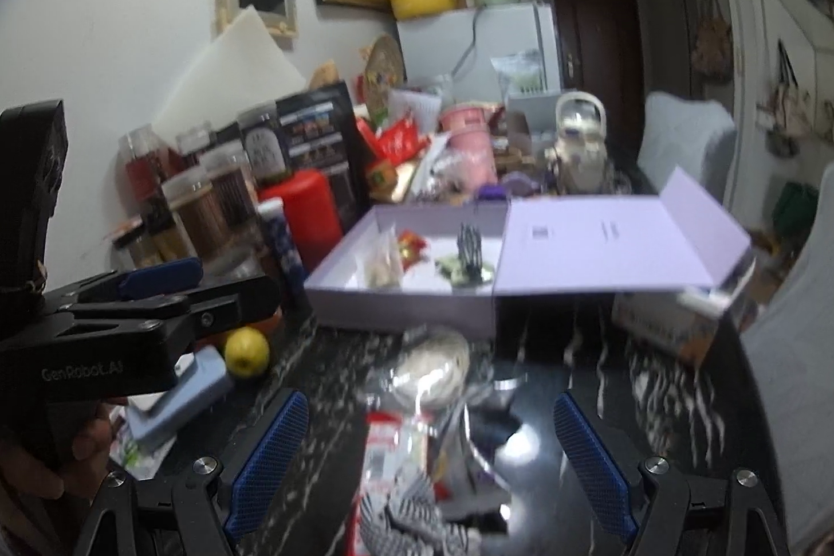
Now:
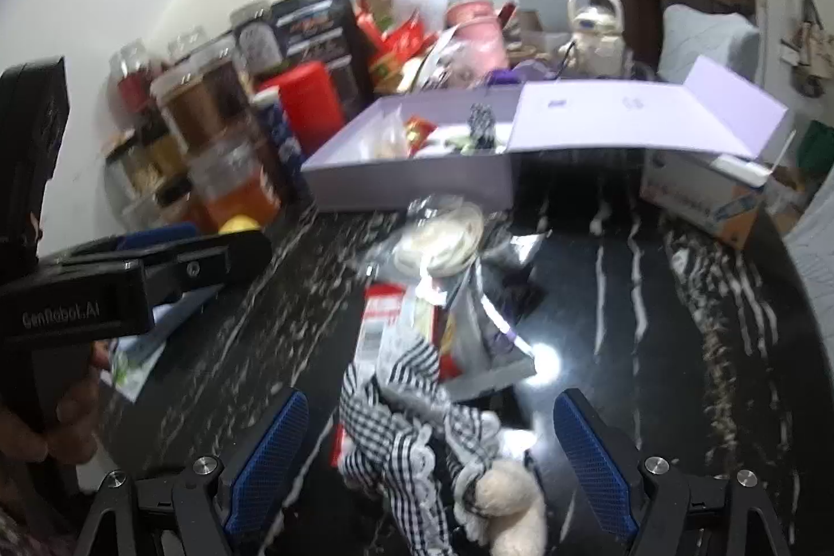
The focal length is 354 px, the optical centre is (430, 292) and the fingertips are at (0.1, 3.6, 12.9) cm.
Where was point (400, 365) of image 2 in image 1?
[407, 500]
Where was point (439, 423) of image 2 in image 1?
[438, 545]
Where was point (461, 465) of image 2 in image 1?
out of view
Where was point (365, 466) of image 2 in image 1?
out of view
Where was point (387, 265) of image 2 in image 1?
[387, 397]
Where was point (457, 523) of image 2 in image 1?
out of view
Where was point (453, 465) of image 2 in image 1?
out of view
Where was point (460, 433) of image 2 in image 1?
[454, 553]
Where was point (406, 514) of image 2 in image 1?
out of view
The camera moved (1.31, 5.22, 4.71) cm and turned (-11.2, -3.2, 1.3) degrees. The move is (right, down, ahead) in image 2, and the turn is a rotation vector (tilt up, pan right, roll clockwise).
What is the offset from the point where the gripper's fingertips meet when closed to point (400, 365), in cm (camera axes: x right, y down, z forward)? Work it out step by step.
Same point in image 1: (407, 500)
Lens distortion: too large to triangulate
Depth ≈ 15.9 cm
Right of the camera = (x − centre x) × depth ÷ focal length = (400 − 430) × 15.9 ÷ 354 = -1.3 cm
Down from the camera = (y − centre y) × depth ÷ focal length = (365 − 292) × 15.9 ÷ 354 = 3.3 cm
From the fingertips = (right, down, depth) − fingertips = (-1.3, 3.3, 15.9) − (0.1, 3.6, 12.9) = (-1.4, -0.3, 3.0) cm
Between the fingers? no
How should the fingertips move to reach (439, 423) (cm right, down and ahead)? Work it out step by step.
Same point in image 1: (438, 545)
Lens distortion: too large to triangulate
Depth ≈ 13.0 cm
Right of the camera ≈ 0.3 cm
Down from the camera ≈ 5.0 cm
From the fingertips = (right, down, depth) − fingertips = (0.3, 5.0, 13.0) − (0.1, 3.6, 12.9) = (0.2, 1.4, 0.1) cm
Between the fingers? maybe
